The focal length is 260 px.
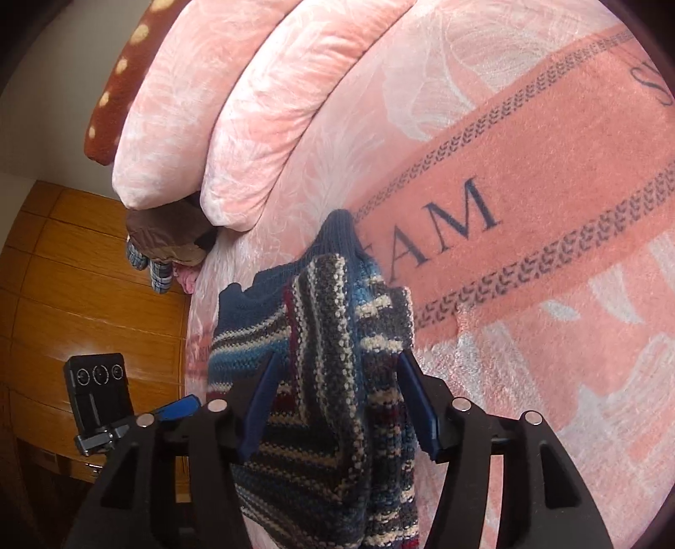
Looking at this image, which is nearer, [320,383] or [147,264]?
[320,383]

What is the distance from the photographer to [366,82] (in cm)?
27.1

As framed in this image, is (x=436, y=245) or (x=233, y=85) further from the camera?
(x=233, y=85)

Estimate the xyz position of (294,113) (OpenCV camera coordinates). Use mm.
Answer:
(-67, -275, 341)

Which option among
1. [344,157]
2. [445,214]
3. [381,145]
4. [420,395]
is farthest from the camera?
[344,157]

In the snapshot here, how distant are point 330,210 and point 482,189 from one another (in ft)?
0.547

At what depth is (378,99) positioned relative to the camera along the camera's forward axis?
0.242m

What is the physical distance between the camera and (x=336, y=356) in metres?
0.123

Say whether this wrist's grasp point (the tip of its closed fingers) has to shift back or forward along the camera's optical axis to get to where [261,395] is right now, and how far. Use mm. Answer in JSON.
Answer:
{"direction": "back", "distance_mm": 41}

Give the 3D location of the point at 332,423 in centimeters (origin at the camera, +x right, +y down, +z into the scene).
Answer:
(-0.2, 6.6, 11.4)

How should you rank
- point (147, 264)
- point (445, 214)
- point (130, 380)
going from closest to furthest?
point (445, 214) < point (147, 264) < point (130, 380)

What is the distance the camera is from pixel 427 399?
8.0 cm

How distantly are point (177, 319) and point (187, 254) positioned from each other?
145.2cm

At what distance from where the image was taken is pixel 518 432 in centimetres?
5.7

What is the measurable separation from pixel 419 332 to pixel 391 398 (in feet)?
0.178

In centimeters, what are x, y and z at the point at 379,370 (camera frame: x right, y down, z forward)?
(2.0, 4.0, 12.1)

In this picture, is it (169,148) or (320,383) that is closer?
(320,383)

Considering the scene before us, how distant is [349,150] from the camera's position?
0.264 meters

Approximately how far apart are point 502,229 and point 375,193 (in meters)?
0.121

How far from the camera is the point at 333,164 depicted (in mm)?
286

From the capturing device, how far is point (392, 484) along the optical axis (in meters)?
0.099

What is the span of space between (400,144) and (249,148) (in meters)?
0.267

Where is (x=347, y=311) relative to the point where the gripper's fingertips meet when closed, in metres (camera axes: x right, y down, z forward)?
(0.004, -0.025, 0.002)

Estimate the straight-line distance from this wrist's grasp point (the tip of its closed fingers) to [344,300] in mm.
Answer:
30

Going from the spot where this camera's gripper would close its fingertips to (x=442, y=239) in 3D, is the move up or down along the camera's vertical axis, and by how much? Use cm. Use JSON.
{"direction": "up", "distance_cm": 6.7}

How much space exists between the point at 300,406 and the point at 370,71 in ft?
1.330

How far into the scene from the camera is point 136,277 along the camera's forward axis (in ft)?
5.709
